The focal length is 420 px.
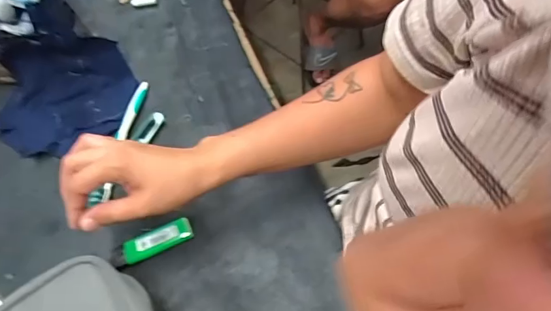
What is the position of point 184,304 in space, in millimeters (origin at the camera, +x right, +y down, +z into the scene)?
(-88, 144, 403)

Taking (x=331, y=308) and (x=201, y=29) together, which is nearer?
(x=331, y=308)

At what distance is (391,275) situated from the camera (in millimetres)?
74

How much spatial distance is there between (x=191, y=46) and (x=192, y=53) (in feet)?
0.043

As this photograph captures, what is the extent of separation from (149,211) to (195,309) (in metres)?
0.119

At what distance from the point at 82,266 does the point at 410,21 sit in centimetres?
32.1

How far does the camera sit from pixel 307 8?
170.8 centimetres

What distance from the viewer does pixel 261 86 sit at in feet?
1.717

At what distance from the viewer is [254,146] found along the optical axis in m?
0.366

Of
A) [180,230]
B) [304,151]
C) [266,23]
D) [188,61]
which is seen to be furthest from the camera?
[266,23]

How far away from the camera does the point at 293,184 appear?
45.7cm

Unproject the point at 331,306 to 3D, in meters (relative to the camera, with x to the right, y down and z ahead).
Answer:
(0.051, 0.139, 0.387)

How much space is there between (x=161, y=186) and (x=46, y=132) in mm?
256

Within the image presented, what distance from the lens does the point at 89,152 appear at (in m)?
0.351

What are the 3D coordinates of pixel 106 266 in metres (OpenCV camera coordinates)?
(-0.142, 0.093, 0.350)

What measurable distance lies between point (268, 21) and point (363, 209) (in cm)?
136.6

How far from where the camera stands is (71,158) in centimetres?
35.1

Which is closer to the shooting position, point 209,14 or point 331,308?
point 331,308

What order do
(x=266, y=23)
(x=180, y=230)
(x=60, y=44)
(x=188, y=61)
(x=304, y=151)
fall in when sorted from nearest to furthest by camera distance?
(x=304, y=151) → (x=180, y=230) → (x=60, y=44) → (x=188, y=61) → (x=266, y=23)

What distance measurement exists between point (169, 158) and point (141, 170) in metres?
0.027

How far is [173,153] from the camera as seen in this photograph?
36.1 centimetres

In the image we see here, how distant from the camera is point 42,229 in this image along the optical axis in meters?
0.444

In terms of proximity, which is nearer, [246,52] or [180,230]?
[180,230]
